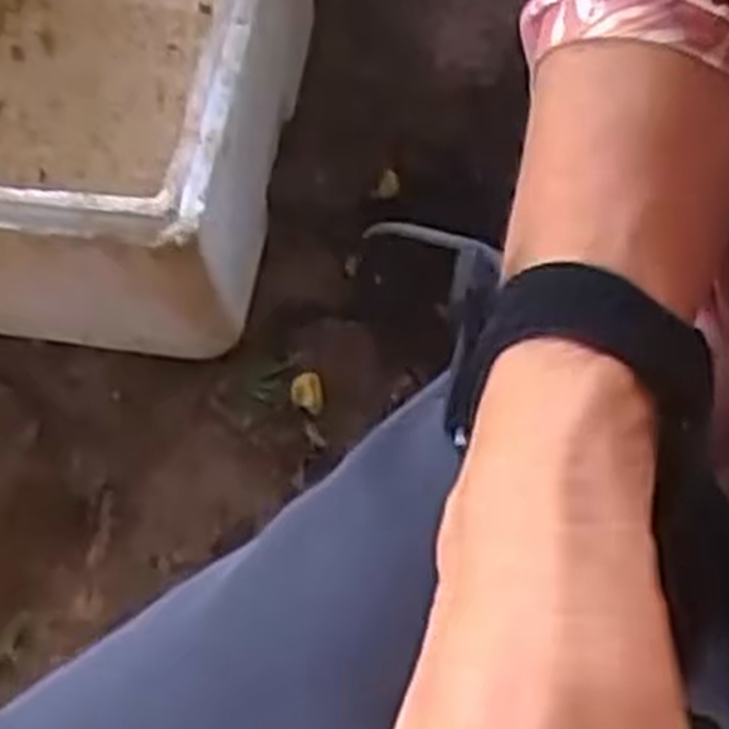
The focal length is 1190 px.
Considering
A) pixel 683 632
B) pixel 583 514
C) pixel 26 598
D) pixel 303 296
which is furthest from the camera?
pixel 303 296

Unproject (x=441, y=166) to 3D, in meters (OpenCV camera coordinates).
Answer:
(0.057, -0.147, 0.877)

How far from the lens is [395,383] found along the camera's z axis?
0.83 m

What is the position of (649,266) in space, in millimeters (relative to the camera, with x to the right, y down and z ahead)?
(62, -22, 264)

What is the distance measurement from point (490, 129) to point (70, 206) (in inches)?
13.98

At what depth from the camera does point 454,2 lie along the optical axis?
0.96m

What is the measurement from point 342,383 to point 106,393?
6.55 inches

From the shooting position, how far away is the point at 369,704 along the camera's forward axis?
306mm

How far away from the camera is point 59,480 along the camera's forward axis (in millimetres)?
821

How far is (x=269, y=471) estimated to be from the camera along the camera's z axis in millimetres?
794

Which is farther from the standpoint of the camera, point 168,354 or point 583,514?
point 168,354

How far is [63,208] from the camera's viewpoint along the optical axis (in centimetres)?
67.6

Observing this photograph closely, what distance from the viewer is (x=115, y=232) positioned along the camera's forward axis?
67.2 centimetres

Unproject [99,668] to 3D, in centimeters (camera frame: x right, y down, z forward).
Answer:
(-6.9, 7.8, 31.1)

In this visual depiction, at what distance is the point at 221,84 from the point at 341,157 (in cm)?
19.0

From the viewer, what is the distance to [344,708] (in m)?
0.30

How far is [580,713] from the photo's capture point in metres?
0.20

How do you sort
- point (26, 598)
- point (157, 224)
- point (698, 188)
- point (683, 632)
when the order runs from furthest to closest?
1. point (26, 598)
2. point (157, 224)
3. point (683, 632)
4. point (698, 188)

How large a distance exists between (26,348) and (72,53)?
0.867 feet

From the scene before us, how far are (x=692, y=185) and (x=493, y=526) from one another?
106mm

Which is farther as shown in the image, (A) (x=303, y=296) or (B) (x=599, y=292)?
(A) (x=303, y=296)

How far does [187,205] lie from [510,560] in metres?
0.49
